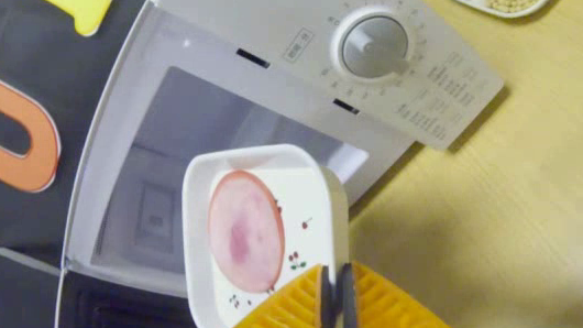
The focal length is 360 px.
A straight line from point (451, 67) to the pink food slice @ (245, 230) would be 0.18 meters long.
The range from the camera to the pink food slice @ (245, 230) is 0.22 meters.
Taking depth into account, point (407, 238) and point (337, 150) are 0.12 meters apart.
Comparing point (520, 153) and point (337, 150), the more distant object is point (337, 150).
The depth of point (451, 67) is 0.20 meters.
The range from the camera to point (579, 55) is 0.18 meters.
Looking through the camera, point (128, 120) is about 0.22 meters away.
